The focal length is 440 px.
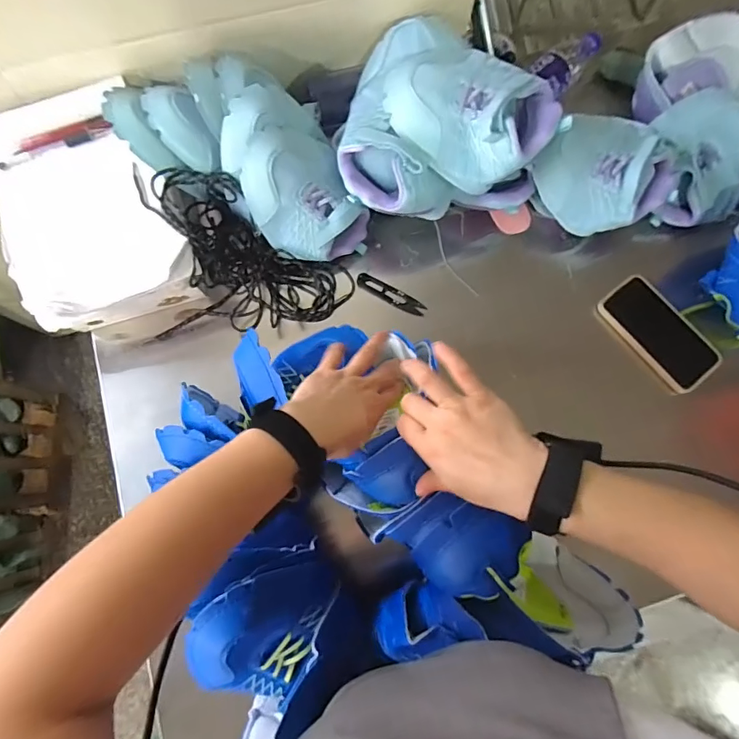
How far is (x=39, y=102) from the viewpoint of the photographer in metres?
0.543

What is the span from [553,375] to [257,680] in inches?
24.91

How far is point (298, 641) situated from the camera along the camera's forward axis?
41.1cm

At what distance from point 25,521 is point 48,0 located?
3.384 feet

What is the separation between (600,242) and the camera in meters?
0.659

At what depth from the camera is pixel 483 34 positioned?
2.124 ft

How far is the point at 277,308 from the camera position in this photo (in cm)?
60.3

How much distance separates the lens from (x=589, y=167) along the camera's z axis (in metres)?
0.569

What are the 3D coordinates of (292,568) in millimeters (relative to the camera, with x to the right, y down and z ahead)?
(-72, 185, 407)

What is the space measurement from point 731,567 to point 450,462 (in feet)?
0.586

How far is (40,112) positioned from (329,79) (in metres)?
0.374

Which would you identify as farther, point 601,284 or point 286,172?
point 601,284

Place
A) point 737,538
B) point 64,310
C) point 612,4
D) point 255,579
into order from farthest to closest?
1. point 612,4
2. point 64,310
3. point 255,579
4. point 737,538

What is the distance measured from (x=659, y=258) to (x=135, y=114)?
74.8 centimetres

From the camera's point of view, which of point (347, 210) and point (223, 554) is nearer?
point (223, 554)

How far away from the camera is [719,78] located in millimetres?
613

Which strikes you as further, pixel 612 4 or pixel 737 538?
pixel 612 4

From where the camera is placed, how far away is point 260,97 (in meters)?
0.530

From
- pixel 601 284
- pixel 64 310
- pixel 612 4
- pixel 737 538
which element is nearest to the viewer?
pixel 737 538

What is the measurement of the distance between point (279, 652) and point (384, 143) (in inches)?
21.42

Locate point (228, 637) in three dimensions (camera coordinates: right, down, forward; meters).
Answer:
(-0.119, 0.227, 0.371)

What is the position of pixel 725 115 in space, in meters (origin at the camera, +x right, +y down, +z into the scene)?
(0.479, -0.341, 0.591)

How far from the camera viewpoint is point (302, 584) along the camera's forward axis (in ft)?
1.341
